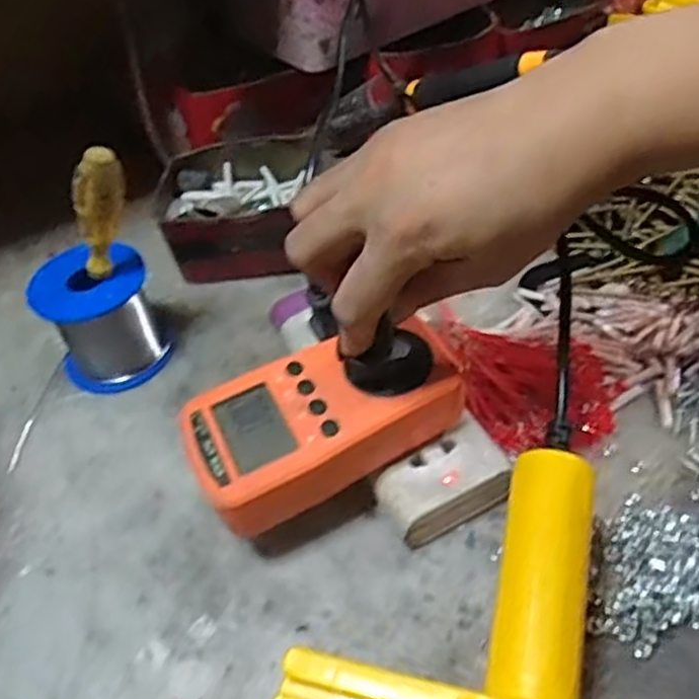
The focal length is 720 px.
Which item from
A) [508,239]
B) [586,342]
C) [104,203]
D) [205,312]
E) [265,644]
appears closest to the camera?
[508,239]

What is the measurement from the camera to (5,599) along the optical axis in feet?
1.14

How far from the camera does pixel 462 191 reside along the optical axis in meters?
0.25

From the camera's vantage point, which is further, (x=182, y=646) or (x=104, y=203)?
(x=104, y=203)

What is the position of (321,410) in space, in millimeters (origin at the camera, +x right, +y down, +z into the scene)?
(-13, 27, 328)

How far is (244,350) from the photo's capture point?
449 mm

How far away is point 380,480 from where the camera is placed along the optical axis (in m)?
0.35

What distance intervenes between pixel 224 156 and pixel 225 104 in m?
0.04

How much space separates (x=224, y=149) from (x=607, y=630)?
386mm

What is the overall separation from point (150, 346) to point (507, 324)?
0.22 metres

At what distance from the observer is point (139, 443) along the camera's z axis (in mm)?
403

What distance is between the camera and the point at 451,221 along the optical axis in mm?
250

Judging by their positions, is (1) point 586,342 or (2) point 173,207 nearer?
(1) point 586,342

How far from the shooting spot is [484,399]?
15.31 inches

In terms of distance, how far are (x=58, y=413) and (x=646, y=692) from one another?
331 millimetres

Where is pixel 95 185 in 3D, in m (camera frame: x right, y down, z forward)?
(-0.128, -0.083, 0.360)

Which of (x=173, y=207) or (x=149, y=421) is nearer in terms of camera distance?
(x=149, y=421)

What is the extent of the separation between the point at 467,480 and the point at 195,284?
0.820ft

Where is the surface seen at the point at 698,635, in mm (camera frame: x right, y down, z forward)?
(145, 118, 303)

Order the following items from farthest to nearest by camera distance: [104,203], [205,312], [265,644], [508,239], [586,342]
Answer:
[205,312]
[586,342]
[104,203]
[265,644]
[508,239]

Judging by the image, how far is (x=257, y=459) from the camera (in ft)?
1.04

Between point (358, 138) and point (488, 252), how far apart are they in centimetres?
31.5

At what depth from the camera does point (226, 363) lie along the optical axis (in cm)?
44.3
